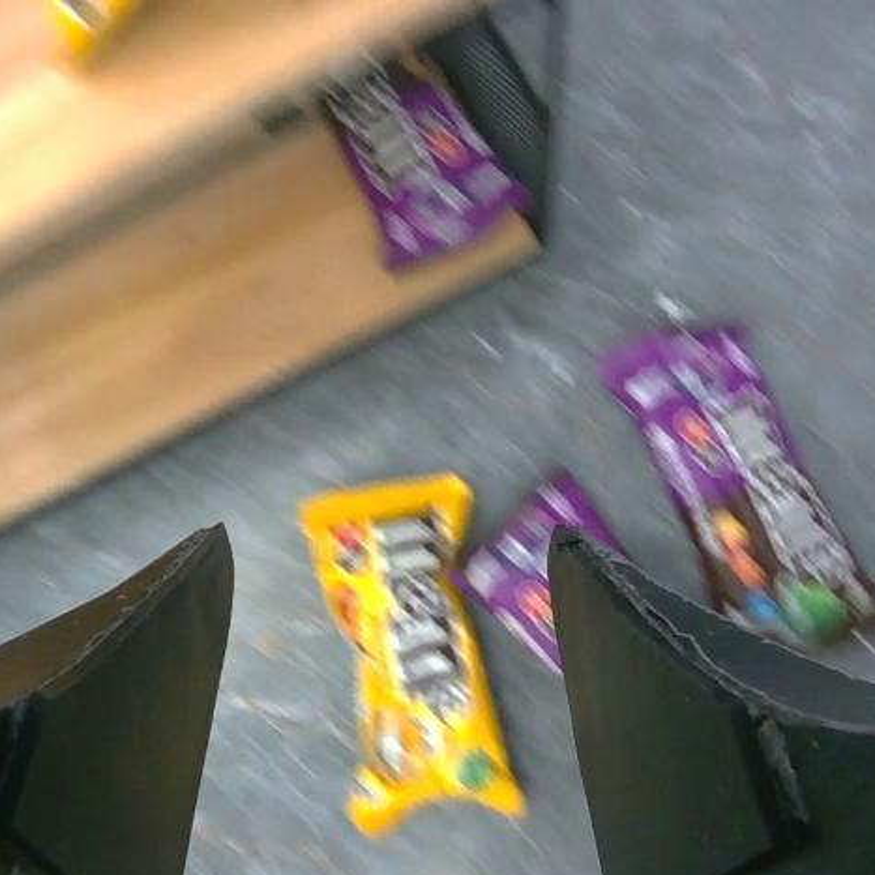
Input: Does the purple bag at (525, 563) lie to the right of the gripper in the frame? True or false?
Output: true
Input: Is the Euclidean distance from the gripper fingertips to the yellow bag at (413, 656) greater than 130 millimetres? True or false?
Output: true
